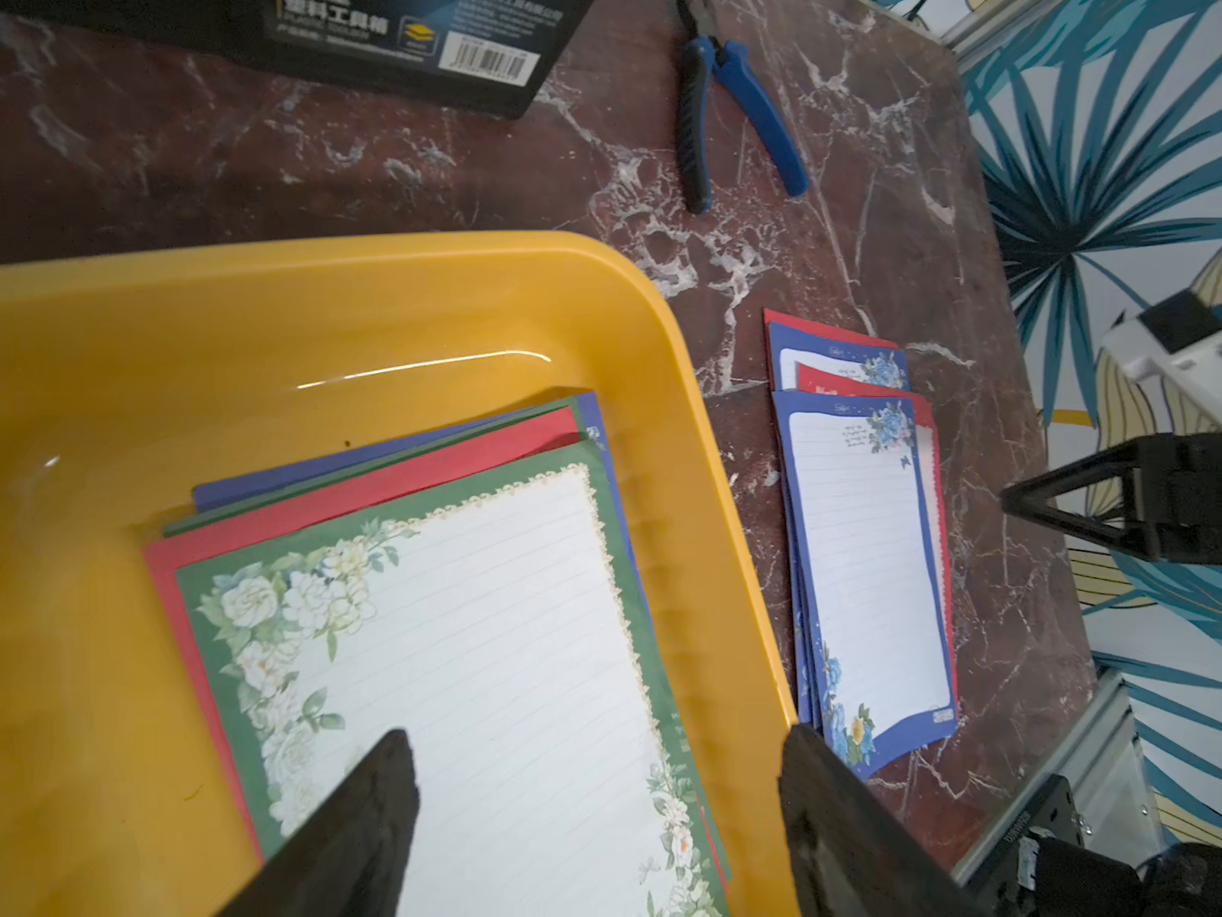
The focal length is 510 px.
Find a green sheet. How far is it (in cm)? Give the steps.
Pixel: (499, 635)
Edges: (246, 801), (665, 672)
Size in the image = √((665 − 246)² + (801 − 672)²) = 438 px
Real size ≈ 17.6 cm
Depth = focal length × real size / size in the image = 510 × 17.6 / 438 = 20.5 cm
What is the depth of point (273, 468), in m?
0.195
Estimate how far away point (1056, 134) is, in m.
0.585
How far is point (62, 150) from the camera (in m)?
0.179
